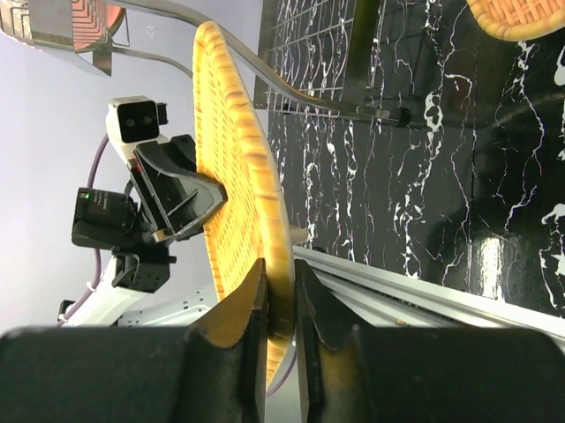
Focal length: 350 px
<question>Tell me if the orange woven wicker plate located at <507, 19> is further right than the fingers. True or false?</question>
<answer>true</answer>
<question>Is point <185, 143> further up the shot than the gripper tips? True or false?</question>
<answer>true</answer>
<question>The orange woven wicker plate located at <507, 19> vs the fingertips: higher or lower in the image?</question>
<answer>higher</answer>
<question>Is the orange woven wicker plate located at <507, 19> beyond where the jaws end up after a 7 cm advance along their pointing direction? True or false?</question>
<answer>true</answer>
